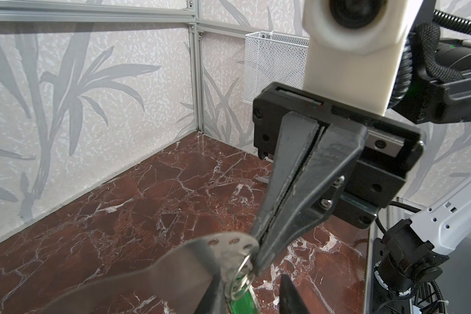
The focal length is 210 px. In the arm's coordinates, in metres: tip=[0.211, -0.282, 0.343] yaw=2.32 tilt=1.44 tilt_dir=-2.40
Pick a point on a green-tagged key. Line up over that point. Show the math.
Green-tagged key: at (244, 307)
Going straight down, the gripper lands at: (250, 288)
Error right in the picture: about -0.002 m
Error up in the picture: about -0.001 m
Picture right, in the arm's axes = (cos(yaw), sin(yaw)) = (cos(2.32), sin(2.32)) = (-0.681, 0.732)
Picture up, in the arm's axes = (-sin(yaw), cos(yaw)) = (-0.732, -0.681)
Move = error right * picture right + error up * picture up = -0.002 * (-0.681, 0.732) + (-0.001) * (-0.732, -0.681) = (0.002, -0.001) m
New position = tip + move = (0.211, -0.282) + (0.002, -0.001) = (0.213, -0.283) m
Length of the move = sqrt(0.002^2 + (-0.001)^2) = 0.002 m
Already lined up (within 0.02 m)? 0.002 < 0.02, so yes
